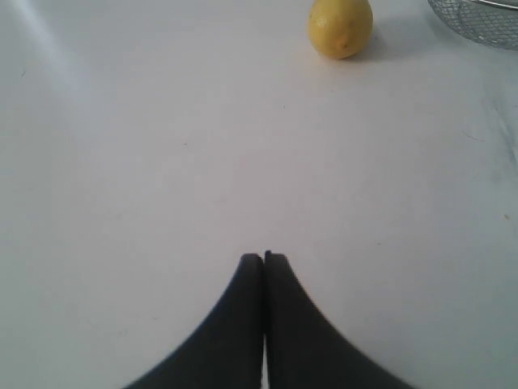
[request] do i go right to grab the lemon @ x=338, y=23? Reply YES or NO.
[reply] YES.
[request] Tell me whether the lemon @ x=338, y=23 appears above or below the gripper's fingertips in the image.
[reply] Above.
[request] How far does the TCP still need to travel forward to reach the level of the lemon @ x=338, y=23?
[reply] 242mm.
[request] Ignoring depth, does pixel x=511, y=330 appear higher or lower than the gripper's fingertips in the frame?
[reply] Lower.
